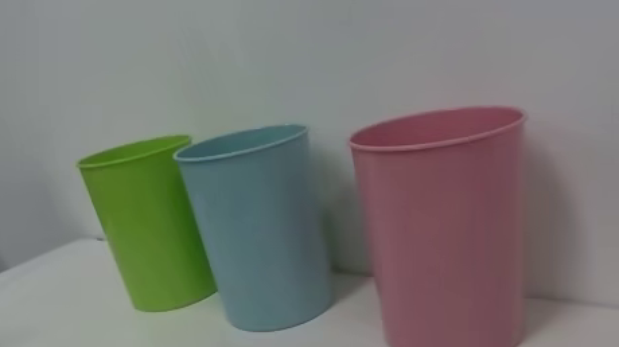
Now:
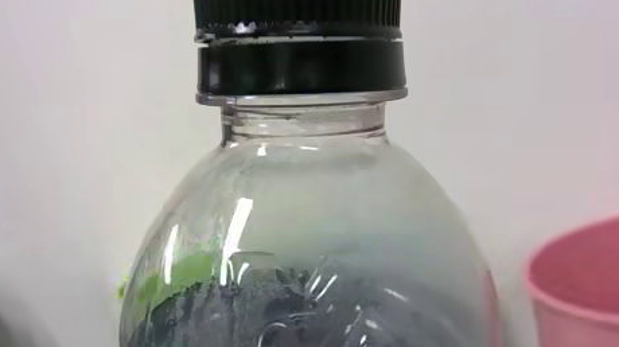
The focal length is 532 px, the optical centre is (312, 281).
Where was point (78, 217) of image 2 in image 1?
[26, 114]
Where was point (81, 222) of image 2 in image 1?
[28, 119]
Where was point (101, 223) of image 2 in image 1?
[48, 120]
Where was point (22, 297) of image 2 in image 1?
out of view
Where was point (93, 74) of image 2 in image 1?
out of view
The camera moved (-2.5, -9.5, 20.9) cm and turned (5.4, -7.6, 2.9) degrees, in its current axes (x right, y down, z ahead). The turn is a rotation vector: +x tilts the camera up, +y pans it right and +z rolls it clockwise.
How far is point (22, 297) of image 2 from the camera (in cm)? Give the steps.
Match in image 1: out of view, so can't triangulate
Depth by eye ≈ 148.3 cm
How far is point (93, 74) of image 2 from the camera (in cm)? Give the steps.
Match in image 1: out of view, so can't triangulate
Depth by eye ≈ 75.2 cm
